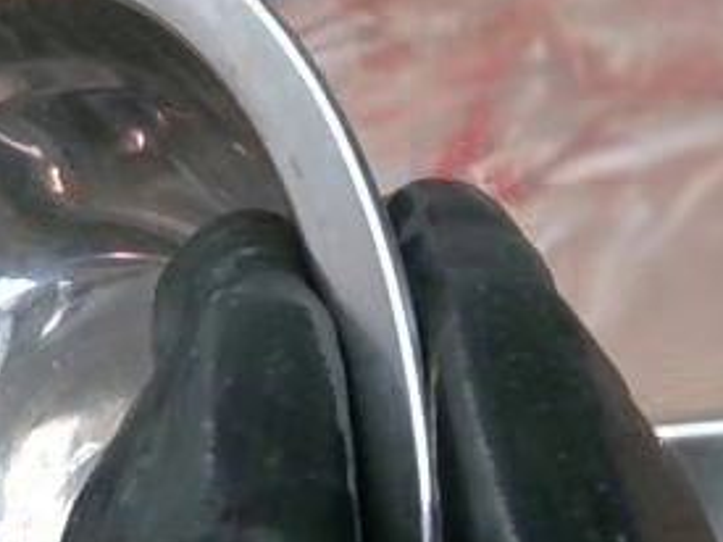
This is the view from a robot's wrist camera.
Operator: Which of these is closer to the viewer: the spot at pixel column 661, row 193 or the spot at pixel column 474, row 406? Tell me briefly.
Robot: Closer: the spot at pixel column 474, row 406
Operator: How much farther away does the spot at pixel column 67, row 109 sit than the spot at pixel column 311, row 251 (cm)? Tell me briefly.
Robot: Approximately 5.4 centimeters.
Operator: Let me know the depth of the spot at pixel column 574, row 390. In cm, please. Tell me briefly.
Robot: Looks like 6.4 centimeters.
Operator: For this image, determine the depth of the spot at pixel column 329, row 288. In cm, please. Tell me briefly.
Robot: Approximately 7.4 centimeters.
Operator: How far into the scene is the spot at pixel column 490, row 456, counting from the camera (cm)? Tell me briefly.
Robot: Its depth is about 6.0 centimeters.
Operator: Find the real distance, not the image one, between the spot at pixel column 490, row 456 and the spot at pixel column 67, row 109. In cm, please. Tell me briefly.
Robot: It's about 8.7 centimeters.
